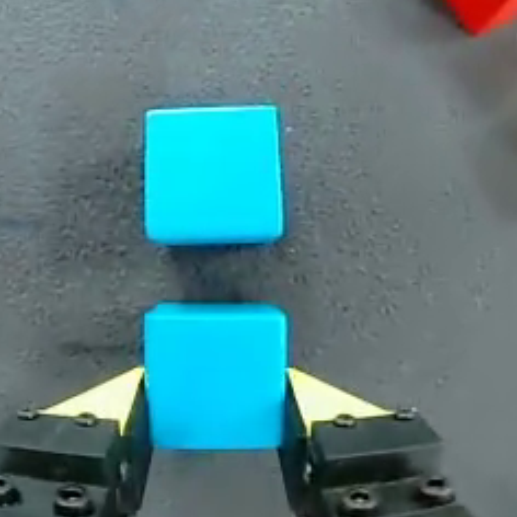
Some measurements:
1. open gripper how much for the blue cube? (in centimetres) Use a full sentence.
A gripper closing on the blue cube needs an opening of about 3.3 cm.
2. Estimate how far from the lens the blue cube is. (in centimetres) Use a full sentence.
In this image, the depth of the blue cube is roughly 10.0 cm.
